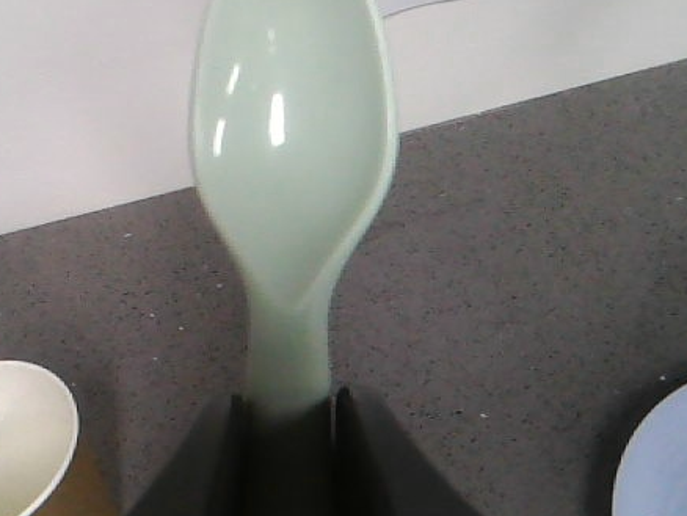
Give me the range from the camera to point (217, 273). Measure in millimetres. about 562 millimetres
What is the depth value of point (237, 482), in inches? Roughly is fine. about 3 inches
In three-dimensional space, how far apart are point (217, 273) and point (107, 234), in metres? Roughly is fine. about 0.11 metres
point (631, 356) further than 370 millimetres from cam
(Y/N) Y
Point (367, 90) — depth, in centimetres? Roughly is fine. about 10 centimetres
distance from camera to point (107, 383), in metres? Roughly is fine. about 0.51 metres
